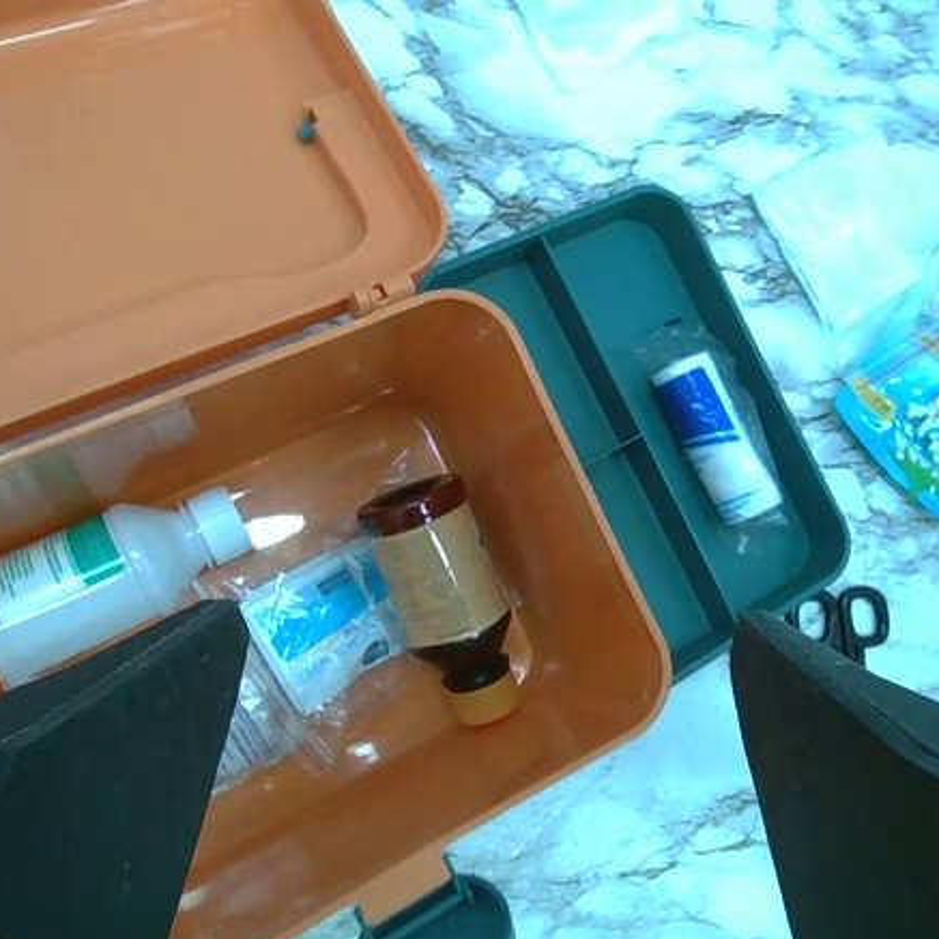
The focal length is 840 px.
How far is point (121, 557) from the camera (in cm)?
30.5
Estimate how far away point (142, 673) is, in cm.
11.0
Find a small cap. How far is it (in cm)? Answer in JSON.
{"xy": [220, 525], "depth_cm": 32.2}
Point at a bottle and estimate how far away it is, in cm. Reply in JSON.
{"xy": [76, 589], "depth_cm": 30.0}
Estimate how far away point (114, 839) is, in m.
0.103
